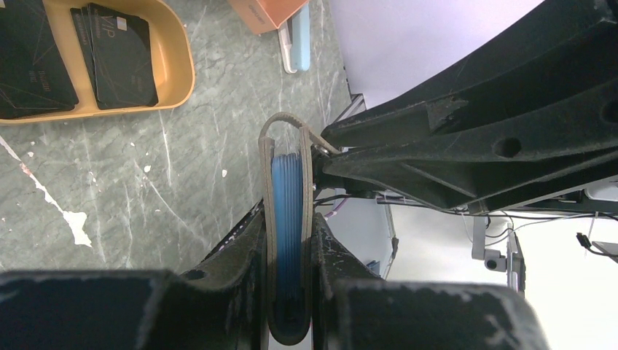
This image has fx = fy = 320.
Q: Camera distance of point (106, 154)? Roughly is fine.
A: 294 mm.
Q: Check whether point (590, 57) lies at a greater depth than point (181, 145).
A: No.
Q: How far apart are point (259, 227) and point (106, 154) in real space, point to point? Roughly is fine.
A: 253 mm.
Q: Camera-to-point (587, 276) range? Roughly is fine.
A: 818 mm.
Q: What's the camera's distance to point (52, 28)? Roughly is fine.
A: 252 mm.
